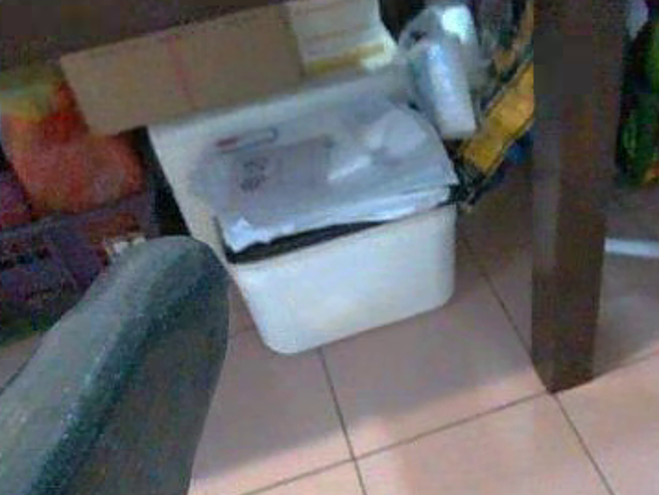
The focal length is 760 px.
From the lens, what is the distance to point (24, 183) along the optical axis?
44.47 inches

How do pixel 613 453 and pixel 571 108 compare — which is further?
pixel 613 453

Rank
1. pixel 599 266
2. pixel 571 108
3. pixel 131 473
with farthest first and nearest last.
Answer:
pixel 599 266, pixel 571 108, pixel 131 473

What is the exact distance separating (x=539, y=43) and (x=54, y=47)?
1.349ft

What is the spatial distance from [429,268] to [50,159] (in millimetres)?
554

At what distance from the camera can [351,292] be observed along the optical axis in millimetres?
1036

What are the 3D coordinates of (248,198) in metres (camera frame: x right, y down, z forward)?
(-0.100, -0.063, 0.967)

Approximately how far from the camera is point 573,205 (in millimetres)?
751

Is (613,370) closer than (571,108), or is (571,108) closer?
(571,108)

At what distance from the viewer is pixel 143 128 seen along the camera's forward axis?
1127 mm

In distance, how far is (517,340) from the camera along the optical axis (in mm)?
1047

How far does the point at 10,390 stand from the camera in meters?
0.071

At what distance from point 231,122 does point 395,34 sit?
0.309m

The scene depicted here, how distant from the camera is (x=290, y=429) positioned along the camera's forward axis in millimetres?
1019

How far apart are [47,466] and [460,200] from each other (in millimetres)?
923

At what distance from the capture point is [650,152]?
43.98 inches

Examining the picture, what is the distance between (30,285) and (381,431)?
1.960ft

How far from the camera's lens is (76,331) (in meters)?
0.077

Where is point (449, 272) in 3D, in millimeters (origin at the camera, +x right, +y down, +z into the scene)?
(174, 35, 1065)

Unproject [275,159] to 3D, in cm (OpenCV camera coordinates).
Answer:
(-6.8, -11.7, 101.1)

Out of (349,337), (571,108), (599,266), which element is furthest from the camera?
(349,337)

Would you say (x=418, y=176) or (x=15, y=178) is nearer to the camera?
(x=418, y=176)

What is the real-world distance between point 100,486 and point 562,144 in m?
0.685
